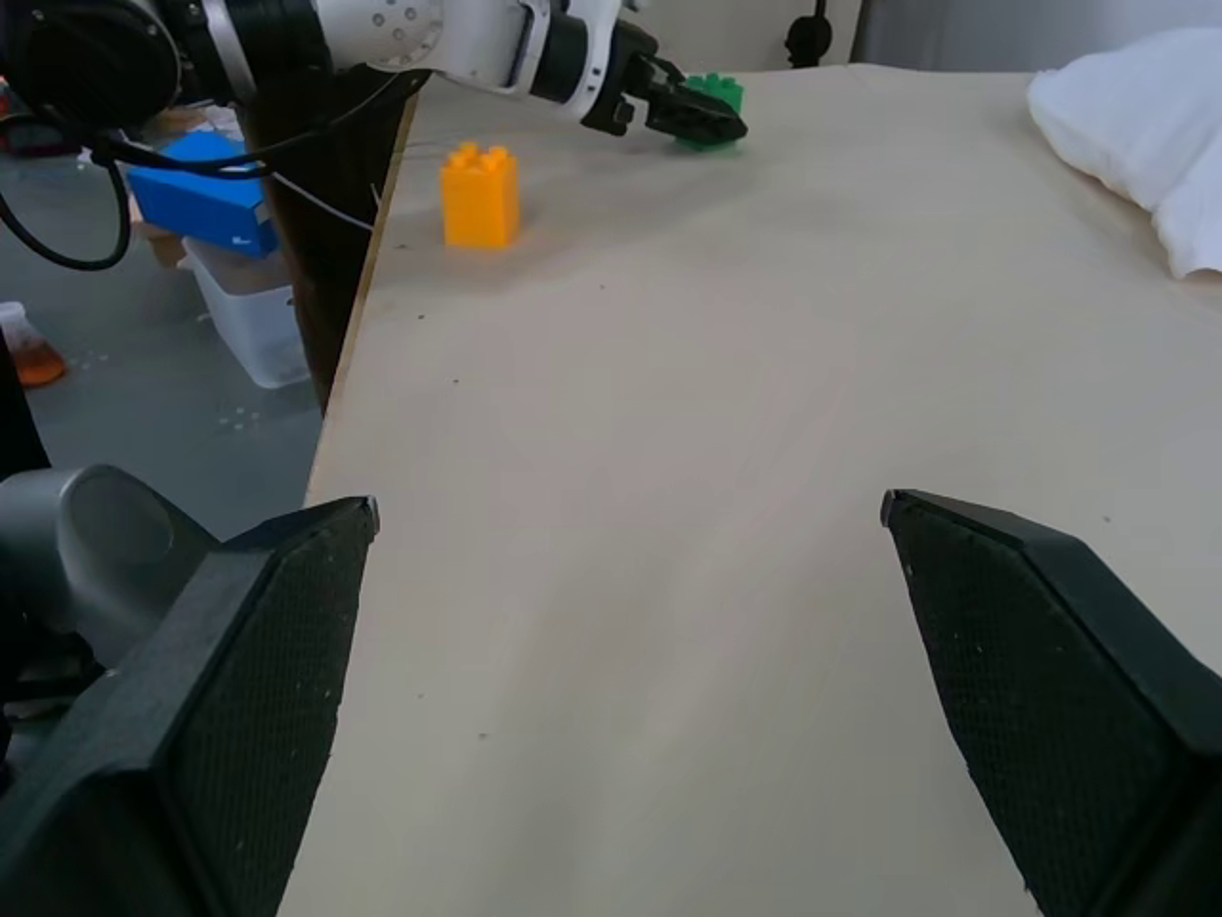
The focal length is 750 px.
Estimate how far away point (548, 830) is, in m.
0.153
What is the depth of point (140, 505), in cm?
42.2
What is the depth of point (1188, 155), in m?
0.395
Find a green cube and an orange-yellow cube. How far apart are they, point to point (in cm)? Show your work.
Green cube: at (722, 86), depth ≈ 49.4 cm
Orange-yellow cube: at (482, 209), depth ≈ 36.4 cm
Gap across the image ≈ 18.6 cm
Depth gap = 49.4 - 36.4 = 13.0 cm
Distance = sqrt(gap across the image^2 + depth gap^2) = sqrt(18.6^2 + 13.0^2) = 22.7 cm
